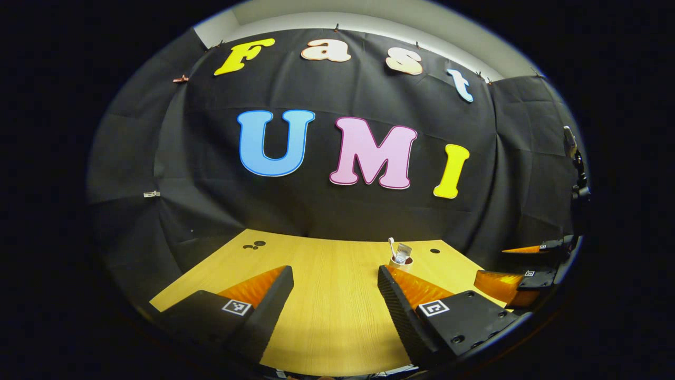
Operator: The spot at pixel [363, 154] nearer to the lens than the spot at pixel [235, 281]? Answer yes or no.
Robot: no
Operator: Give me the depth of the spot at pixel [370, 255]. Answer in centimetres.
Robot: 67.3cm
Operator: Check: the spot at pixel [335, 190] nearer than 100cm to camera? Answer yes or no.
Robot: yes
